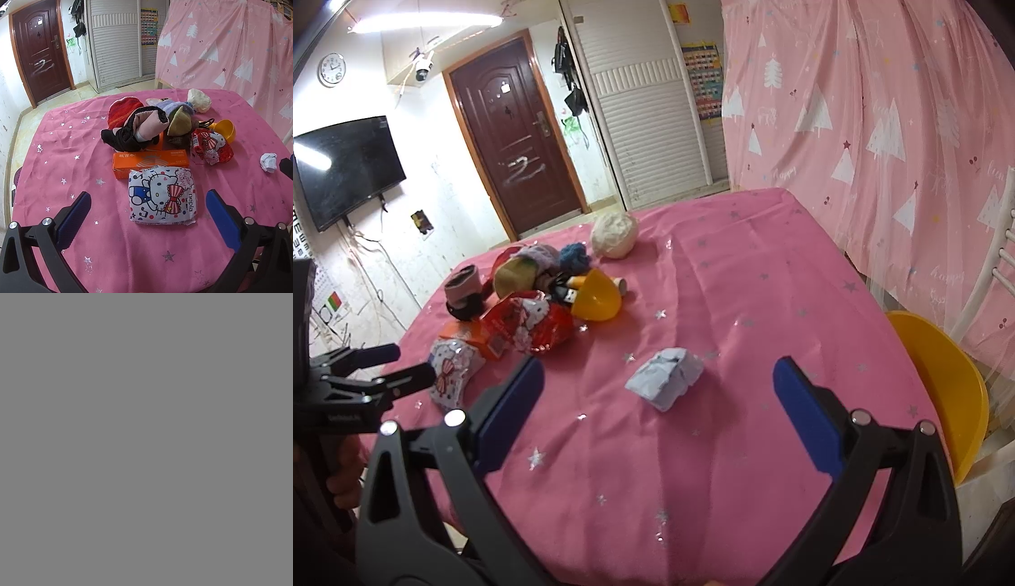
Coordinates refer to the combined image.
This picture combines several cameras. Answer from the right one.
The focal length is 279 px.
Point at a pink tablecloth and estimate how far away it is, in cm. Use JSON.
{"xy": [744, 280], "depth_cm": 21.8}
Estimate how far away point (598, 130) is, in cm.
177.2
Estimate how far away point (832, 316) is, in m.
0.164
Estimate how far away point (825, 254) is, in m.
0.216
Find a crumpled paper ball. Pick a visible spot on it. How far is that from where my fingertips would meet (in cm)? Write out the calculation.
Where the fingertips would meet: at (661, 360), depth ~ 12.9 cm
Crumpled paper ball: at (665, 377), depth ~ 13.3 cm
Forward = object depth - fingertip depth = 13.3 - 12.9 = 0.4 cm
Right of the fingertips ~ 0.2 cm
Down from the fingertips ~ 1.0 cm
Distance = sqrt(forward**2 + right**2 + down**2) = sqrt(0.4**2 + 0.2**2 + 1.0**2) = 1.1 cm
